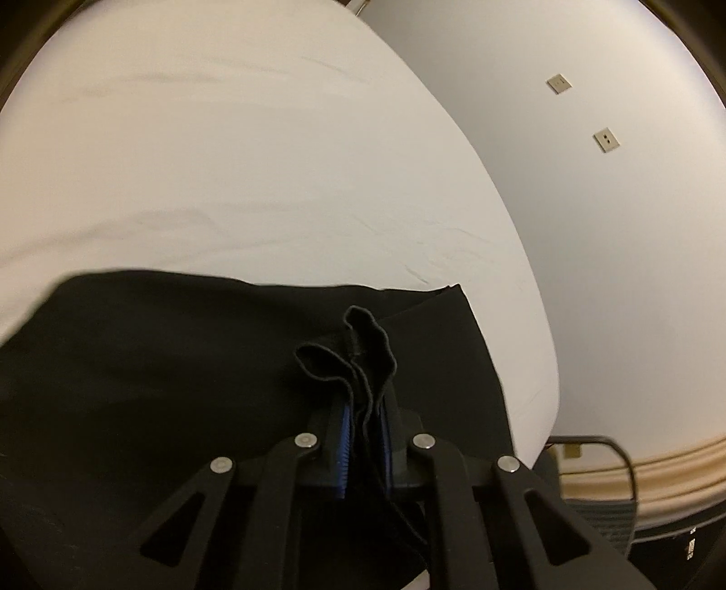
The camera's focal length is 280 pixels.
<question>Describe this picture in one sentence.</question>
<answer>A dark two-jawed gripper pinches a fold of black fabric lying on a white, cloth-like surface, with a pale wall and part of a chair off to the right.</answer>
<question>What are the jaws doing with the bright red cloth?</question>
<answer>Pinching it, but it's black.</answer>
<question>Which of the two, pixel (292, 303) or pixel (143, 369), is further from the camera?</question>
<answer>Pixel (292, 303)</answer>
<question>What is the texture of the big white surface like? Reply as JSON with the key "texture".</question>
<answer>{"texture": "lightly wrinkled"}</answer>
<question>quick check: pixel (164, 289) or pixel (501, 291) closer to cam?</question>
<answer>Pixel (164, 289)</answer>
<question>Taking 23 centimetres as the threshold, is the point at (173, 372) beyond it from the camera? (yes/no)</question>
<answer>No</answer>
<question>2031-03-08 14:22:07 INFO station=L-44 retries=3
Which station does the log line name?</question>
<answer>L-44</answer>
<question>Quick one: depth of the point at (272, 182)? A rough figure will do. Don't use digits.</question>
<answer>Nineteen centimetres</answer>
